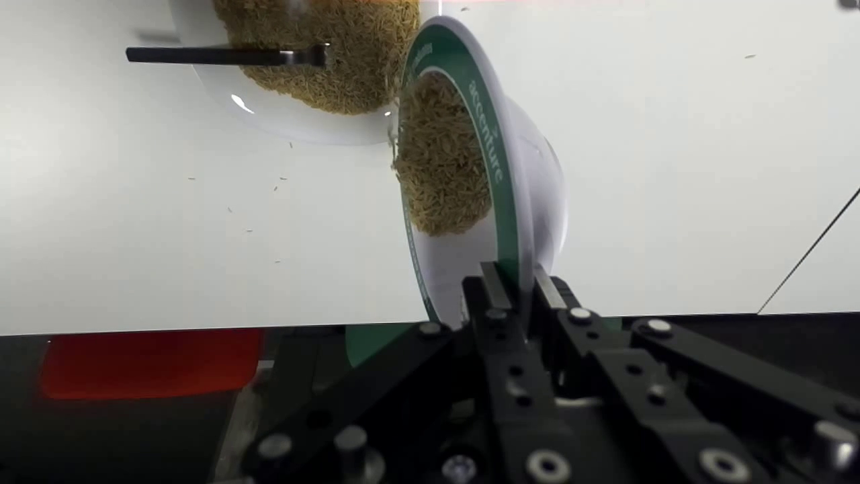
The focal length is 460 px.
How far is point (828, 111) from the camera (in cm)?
44.0
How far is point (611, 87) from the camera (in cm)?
42.5
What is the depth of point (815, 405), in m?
0.089
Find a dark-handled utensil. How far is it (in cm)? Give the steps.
Pixel: (312, 56)
Edge pixels: (128, 59), (326, 55)
Size in the image = sqrt((326 - 128)^2 + (59 - 55)^2) = 198 px
Real size ≈ 15.3 cm
Depth = focal length * real size / size in the image = 460 * 15.3 / 198 = 35.5 cm
